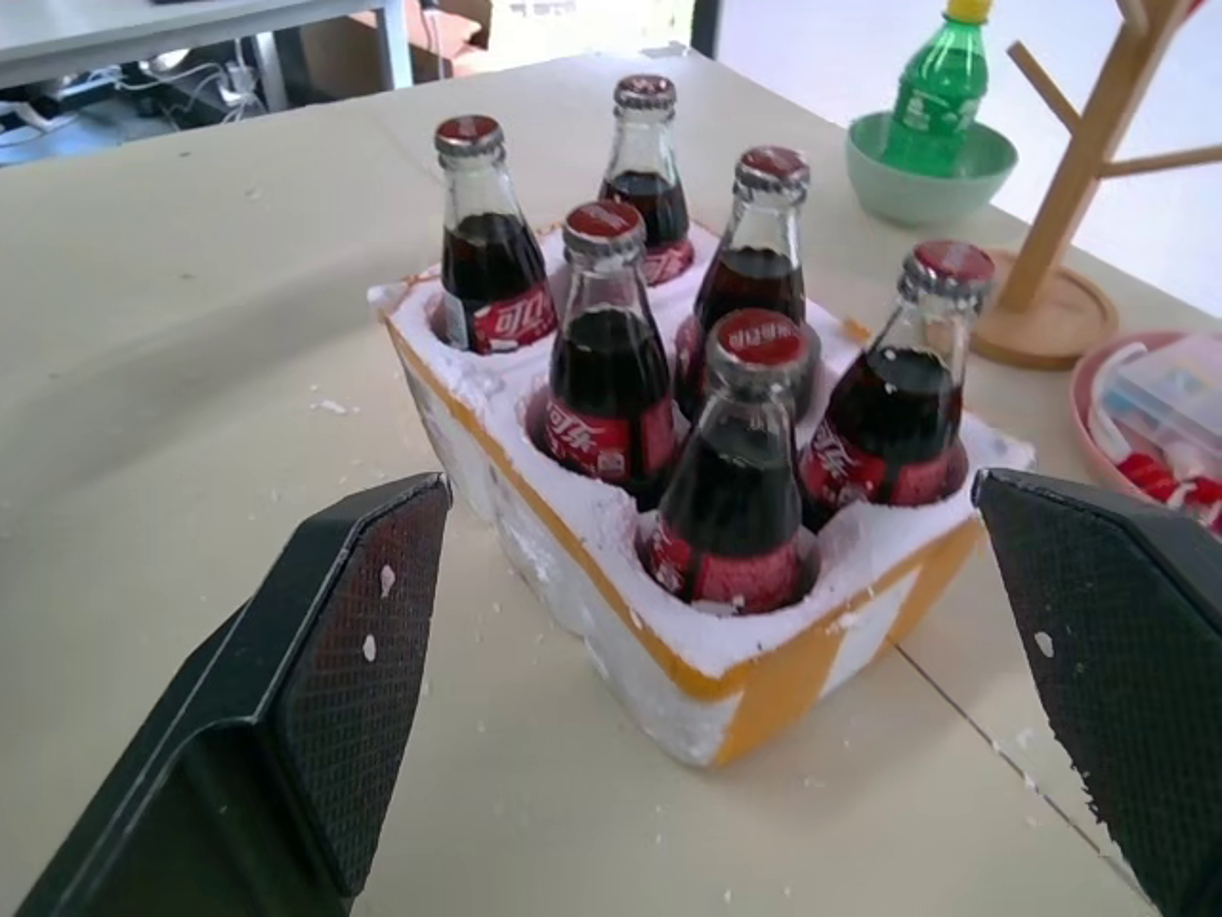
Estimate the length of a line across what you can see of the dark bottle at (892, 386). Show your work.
True size: about 8.8 cm
Edge pixels: (878, 502), (910, 253)
Size in pixels = sqrt((910 - 878)^2 + (502 - 253)^2) = 251 px
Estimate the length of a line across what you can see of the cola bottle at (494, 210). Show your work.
True size: about 9.6 cm
Edge pixels: (494, 119), (494, 352)
Size in pixels = 352 - 119 = 233 px
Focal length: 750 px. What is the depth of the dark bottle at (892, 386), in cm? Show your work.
Depth = focal length * true size / size in pixels = 750 * 8.8 / 251 = 26.3 cm
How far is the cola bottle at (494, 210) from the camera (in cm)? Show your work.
Depth = focal length * true size / size in pixels = 750 * 9.6 / 233 = 30.9 cm
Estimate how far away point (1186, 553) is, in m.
0.070
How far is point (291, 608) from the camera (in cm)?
6.6
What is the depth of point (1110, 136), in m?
0.453
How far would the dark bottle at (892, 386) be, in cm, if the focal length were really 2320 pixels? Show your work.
Depth = focal length * true size / size in pixels = 2320 * 8.8 / 251 = 81.3 cm
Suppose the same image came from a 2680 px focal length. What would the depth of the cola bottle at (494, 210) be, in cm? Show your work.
Depth = focal length * true size / size in pixels = 2680 * 9.6 / 233 = 110.4 cm
